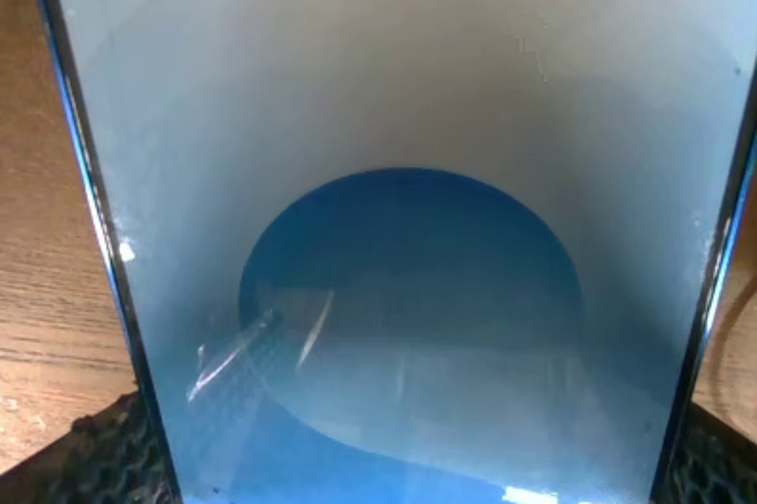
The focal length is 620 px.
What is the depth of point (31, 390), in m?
0.293
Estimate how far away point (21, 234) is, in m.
0.272
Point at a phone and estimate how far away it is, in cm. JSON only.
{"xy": [415, 90], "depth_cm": 6.8}
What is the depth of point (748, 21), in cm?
6.2
